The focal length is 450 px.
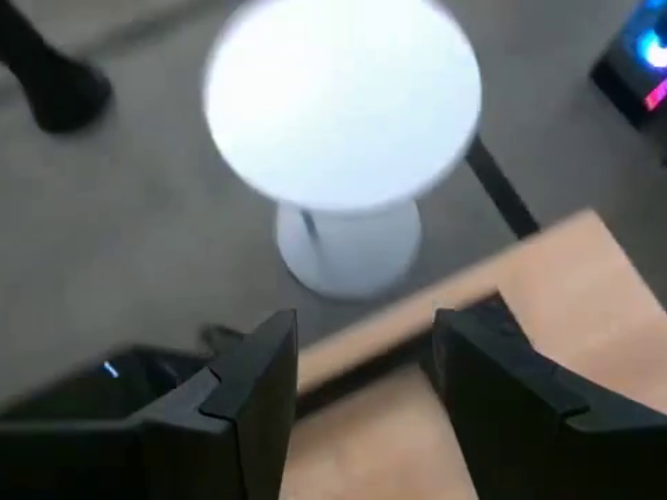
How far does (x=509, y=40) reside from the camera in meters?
1.445

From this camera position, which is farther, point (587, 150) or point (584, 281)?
point (587, 150)

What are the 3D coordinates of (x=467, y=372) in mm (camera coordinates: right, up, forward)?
(25, -23, 85)

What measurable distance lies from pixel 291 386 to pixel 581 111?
5.050ft

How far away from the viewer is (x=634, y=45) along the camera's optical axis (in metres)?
1.247

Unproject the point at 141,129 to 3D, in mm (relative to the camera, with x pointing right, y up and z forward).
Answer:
(-609, 380, 1407)

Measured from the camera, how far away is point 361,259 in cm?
115.0

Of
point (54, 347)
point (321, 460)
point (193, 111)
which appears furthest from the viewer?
point (193, 111)

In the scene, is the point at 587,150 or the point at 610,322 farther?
the point at 587,150

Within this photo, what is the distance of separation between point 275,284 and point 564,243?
94.3cm

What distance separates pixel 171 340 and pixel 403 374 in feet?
3.293

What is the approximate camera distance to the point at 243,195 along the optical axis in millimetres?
1328

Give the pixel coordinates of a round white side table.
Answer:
(342, 96)

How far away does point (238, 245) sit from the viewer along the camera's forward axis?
1282mm

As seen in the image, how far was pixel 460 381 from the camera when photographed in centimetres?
8.9

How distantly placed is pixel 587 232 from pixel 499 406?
0.363 m

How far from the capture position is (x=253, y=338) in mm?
87

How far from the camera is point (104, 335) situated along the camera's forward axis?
4.010ft
